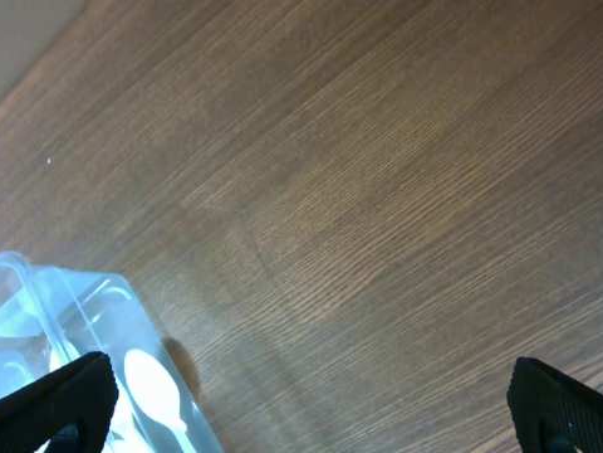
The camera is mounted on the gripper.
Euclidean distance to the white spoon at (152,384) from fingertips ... 261 mm
